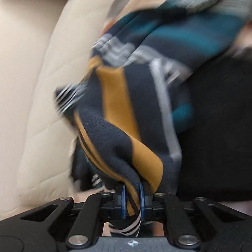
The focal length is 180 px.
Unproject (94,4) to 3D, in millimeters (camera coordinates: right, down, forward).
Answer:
(-132, -508, 646)

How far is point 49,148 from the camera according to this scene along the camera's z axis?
61.1cm

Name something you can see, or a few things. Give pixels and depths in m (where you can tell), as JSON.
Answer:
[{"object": "black trousers", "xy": [246, 129], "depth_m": 0.176}, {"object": "striped shirt", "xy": [125, 114]}]

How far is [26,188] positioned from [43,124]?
26.0 centimetres

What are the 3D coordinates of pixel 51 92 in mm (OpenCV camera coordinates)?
(-265, -123, 619)

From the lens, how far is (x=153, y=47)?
234 mm

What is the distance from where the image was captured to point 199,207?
7.4cm

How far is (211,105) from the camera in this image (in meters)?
0.195

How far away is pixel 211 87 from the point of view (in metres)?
0.200

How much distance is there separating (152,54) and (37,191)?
0.636m

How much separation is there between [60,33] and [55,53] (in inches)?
3.54

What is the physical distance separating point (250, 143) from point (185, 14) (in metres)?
0.206

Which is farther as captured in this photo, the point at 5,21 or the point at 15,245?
the point at 5,21

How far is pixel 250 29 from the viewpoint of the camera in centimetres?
22.4

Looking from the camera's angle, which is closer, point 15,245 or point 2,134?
point 15,245

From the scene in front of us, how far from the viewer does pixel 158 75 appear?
6.42 inches

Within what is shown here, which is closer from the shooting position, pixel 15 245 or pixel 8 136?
pixel 15 245

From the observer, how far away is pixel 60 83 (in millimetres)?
623
